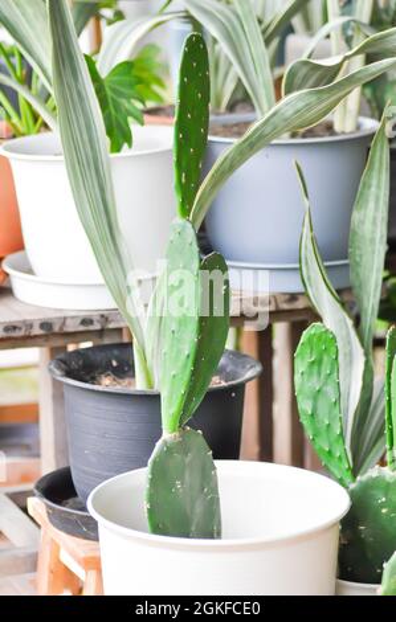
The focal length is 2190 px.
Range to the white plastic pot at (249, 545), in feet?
7.1
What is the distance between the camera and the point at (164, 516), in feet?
7.3
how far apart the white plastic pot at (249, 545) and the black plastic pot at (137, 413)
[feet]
1.1
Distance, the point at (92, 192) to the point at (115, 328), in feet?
1.0
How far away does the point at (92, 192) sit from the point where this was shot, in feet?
7.9
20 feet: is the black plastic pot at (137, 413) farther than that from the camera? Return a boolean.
false
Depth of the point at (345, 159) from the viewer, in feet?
8.8
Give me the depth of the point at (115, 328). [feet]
8.8
